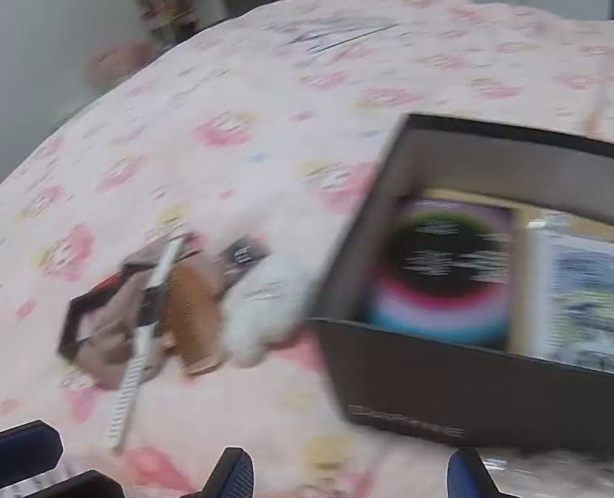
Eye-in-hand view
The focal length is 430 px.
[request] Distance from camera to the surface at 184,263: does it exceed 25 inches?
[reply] no
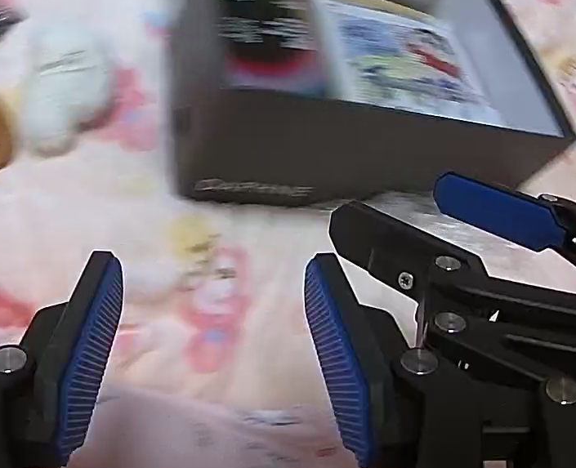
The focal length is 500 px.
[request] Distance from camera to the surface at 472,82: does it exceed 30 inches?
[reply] no
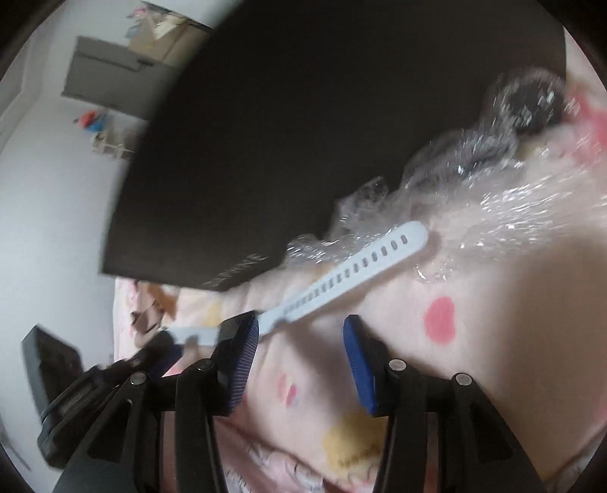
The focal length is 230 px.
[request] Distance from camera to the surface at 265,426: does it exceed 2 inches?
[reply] yes
